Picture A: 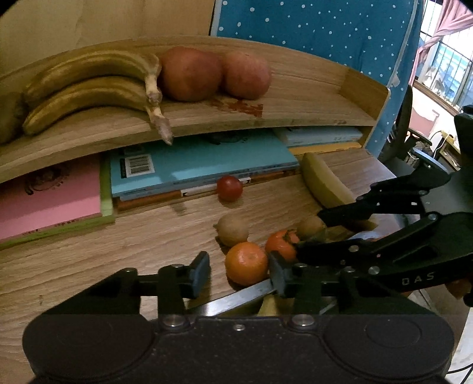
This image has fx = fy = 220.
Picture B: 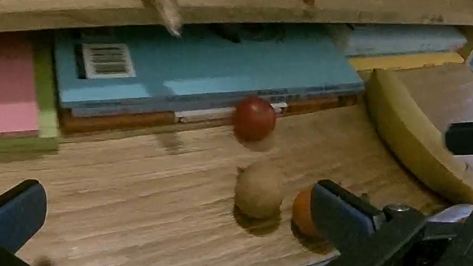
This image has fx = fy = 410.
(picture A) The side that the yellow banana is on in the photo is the left.
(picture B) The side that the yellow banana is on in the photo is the right.
